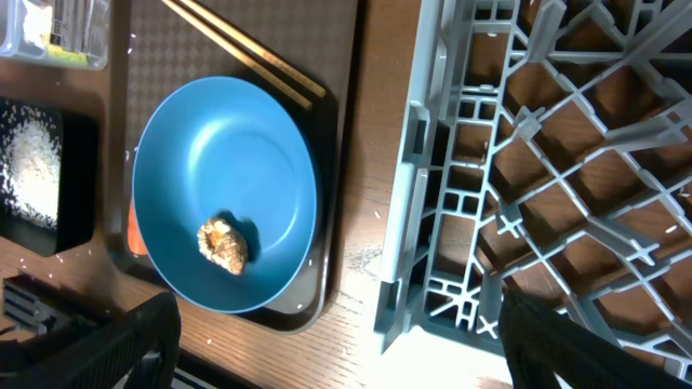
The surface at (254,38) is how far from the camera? 330 mm
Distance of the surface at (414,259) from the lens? 235 mm
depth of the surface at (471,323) 253 mm
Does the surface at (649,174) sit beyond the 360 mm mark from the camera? no
